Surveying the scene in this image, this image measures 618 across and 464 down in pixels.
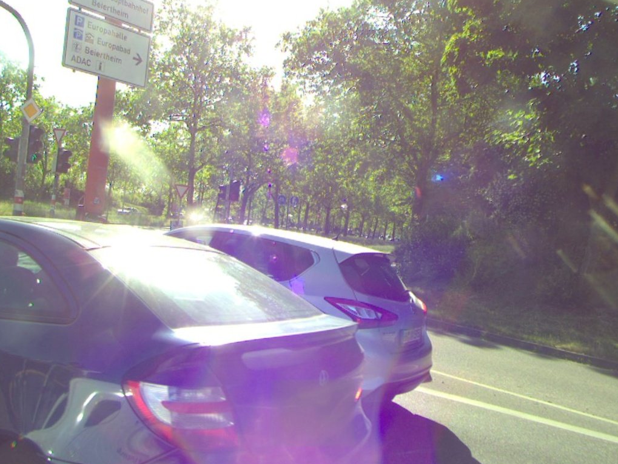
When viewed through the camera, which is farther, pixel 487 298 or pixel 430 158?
pixel 430 158

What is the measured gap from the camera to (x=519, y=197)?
56.5 feet

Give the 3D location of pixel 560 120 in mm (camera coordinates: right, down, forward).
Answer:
(4810, -2060, 11870)

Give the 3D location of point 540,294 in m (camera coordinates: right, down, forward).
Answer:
(5.26, 1.37, 14.06)

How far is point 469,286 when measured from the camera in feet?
51.3

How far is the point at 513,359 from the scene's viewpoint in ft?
32.3

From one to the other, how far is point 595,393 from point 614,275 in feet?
23.6

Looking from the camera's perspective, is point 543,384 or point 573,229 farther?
point 573,229

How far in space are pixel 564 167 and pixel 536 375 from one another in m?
5.13

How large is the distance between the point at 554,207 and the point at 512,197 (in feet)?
7.23

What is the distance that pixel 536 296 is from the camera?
47.6 ft

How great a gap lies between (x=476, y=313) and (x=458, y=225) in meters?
5.65

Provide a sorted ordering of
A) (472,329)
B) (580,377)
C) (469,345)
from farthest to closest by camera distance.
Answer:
(472,329) → (469,345) → (580,377)

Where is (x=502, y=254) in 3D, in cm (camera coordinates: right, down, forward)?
(475, 52, 1515)

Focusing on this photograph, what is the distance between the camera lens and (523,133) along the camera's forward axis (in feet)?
55.3

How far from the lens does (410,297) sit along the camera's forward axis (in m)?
5.02

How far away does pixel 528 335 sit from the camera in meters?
11.7

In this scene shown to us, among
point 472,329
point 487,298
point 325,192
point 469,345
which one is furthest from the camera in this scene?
point 325,192

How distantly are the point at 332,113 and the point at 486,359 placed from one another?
20738 mm

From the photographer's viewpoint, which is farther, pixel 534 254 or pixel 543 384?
pixel 534 254

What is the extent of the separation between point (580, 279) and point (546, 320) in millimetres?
1574

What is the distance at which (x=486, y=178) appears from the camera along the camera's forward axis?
51.5 ft

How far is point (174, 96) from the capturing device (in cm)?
3453
